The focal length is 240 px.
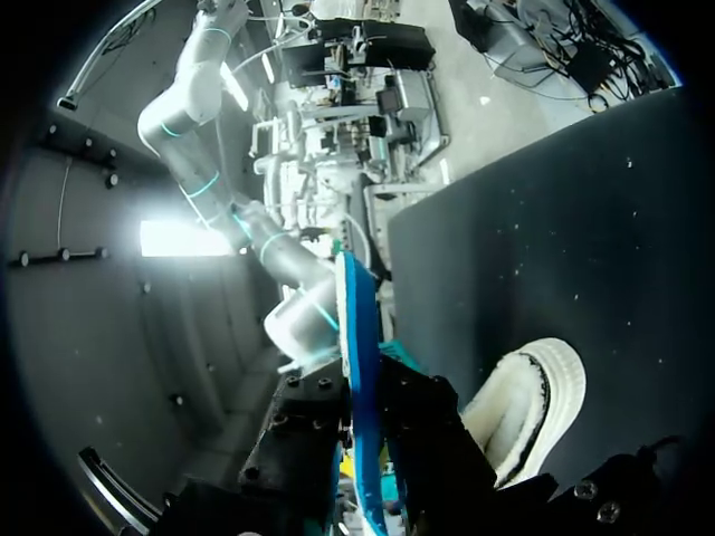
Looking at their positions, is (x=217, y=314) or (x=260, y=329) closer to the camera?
(x=217, y=314)

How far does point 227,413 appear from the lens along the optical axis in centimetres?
281.1

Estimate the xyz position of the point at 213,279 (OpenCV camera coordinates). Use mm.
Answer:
(-2299, 77, 3088)

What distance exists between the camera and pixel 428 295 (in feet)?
1.45

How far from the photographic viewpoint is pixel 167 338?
195.7 centimetres

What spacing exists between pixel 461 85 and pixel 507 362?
5.449 ft

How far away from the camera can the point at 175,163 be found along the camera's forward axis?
1.128ft

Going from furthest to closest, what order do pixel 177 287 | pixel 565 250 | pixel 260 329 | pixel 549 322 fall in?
pixel 260 329 → pixel 177 287 → pixel 549 322 → pixel 565 250

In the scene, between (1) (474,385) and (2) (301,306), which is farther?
(2) (301,306)

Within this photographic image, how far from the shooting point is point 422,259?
45.1cm

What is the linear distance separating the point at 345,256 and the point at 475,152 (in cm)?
147.8

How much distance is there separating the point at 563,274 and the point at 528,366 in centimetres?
7.3

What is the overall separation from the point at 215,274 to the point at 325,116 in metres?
2.78

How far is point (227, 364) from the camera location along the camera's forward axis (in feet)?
10.36

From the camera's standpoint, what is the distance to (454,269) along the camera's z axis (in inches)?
12.75

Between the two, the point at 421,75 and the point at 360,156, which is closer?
the point at 421,75

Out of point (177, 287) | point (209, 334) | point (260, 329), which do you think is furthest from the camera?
point (260, 329)

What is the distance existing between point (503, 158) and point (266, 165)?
1.37 m

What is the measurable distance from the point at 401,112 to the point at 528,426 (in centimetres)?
191.6

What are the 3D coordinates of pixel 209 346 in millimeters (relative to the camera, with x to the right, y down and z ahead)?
(-2247, 1045, 2779)

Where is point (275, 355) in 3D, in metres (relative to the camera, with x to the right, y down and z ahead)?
(-1.890, 1.719, 4.566)

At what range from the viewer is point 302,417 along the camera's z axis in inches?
2.65

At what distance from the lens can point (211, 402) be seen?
2519 mm
